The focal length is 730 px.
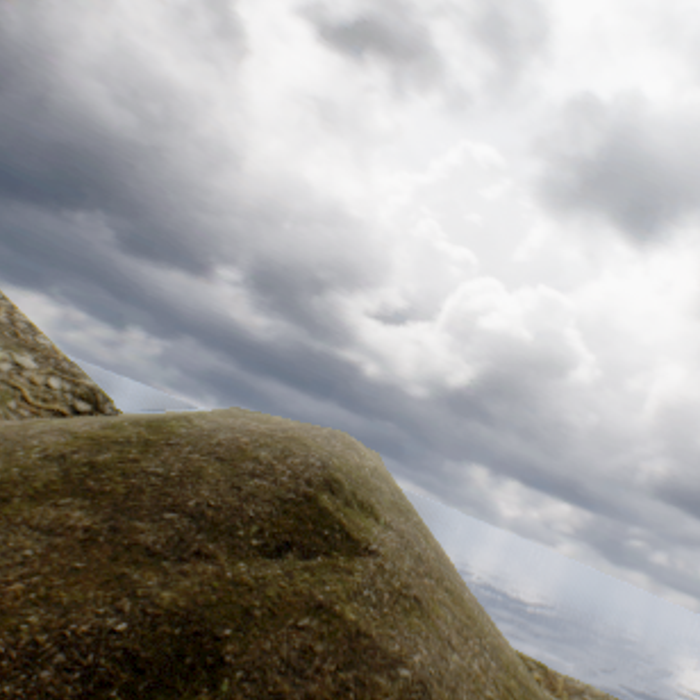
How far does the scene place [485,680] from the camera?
824 centimetres

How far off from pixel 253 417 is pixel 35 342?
101ft

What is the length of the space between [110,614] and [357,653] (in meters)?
2.30

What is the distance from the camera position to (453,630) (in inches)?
339

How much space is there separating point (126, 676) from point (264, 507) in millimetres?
2568

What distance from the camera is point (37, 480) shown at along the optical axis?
29.4 feet

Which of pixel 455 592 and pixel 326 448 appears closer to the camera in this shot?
pixel 455 592

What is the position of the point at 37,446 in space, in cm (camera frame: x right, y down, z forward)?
(-371, 113, 977)

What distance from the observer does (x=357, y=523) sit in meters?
9.28

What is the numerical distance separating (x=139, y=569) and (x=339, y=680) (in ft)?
7.34

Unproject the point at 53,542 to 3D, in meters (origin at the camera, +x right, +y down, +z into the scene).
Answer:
(-2.85, 1.87, 8.00)

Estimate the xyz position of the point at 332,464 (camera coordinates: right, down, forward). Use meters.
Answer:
(-0.13, 1.52, 10.17)

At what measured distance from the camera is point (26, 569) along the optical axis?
7591mm

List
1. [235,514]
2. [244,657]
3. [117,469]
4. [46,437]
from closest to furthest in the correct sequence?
[244,657]
[235,514]
[117,469]
[46,437]

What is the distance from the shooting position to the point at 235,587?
7.76 meters

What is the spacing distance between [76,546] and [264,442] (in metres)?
2.86

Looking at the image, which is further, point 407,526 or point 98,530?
point 407,526

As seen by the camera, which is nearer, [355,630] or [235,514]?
[355,630]

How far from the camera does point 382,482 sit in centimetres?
1105

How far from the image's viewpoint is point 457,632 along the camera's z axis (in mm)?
8651

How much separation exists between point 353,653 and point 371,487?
3.32 metres

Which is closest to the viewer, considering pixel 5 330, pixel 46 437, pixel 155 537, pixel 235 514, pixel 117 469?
pixel 155 537

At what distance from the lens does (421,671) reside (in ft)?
24.8
